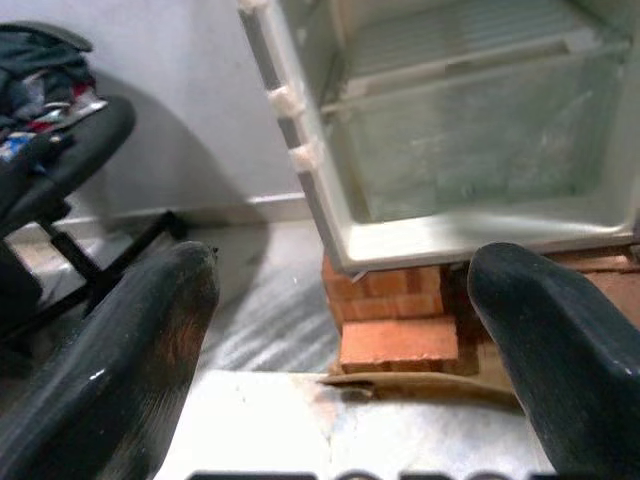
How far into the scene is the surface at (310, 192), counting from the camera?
58.5 centimeters.
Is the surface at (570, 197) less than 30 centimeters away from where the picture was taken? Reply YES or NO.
NO.
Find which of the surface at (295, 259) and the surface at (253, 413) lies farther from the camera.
The surface at (295, 259).
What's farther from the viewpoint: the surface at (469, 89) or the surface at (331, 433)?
The surface at (331, 433).
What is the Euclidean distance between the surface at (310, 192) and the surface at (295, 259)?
53.0 centimeters.
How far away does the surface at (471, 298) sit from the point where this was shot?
9.8 centimeters.
